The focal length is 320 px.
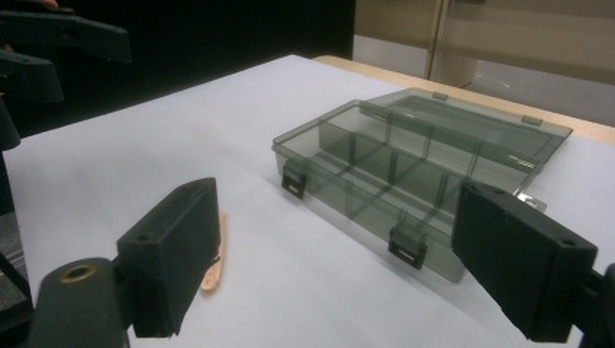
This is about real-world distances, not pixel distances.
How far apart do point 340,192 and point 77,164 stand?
319 mm

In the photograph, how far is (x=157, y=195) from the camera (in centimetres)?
31.6

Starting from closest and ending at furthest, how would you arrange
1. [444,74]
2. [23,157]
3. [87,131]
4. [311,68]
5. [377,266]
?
[377,266]
[23,157]
[87,131]
[311,68]
[444,74]

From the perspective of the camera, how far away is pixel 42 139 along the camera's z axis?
0.43 m

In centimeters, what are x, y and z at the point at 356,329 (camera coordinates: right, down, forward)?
(3.1, 9.9, 19.9)

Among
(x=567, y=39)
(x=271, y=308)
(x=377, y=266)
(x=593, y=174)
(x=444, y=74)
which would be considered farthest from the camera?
(x=444, y=74)

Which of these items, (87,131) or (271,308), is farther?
(87,131)

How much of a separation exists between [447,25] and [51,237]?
1.62 m

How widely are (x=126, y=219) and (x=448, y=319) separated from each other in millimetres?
277

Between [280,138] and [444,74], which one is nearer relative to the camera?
[280,138]

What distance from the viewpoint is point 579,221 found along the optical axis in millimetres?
261

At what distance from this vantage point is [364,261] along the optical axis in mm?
240

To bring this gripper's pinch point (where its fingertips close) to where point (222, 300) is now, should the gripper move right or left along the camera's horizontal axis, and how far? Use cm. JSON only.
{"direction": "left", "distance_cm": 6.7}

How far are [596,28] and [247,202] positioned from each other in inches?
53.92

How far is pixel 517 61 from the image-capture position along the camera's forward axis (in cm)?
128.0

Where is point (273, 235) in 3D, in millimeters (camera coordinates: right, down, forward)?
(-28, 52, 266)

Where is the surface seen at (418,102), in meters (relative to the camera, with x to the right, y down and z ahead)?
(0.154, -0.099, 0.435)

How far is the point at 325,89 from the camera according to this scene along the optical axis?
513 mm

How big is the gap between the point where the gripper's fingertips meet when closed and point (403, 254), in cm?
14.0

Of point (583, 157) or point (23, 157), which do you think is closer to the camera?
point (583, 157)

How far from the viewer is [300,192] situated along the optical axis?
28.9 cm

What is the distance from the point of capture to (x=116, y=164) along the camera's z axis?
0.37 meters

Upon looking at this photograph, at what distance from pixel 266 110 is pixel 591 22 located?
124.8 centimetres

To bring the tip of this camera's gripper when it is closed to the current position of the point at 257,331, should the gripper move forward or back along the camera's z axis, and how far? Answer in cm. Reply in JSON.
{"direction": "forward", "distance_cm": 8.8}

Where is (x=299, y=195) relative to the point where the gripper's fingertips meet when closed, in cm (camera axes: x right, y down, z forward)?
(-1.6, 1.3, 17.9)

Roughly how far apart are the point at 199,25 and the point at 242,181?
27.60 inches

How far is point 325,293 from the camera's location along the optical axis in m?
0.22
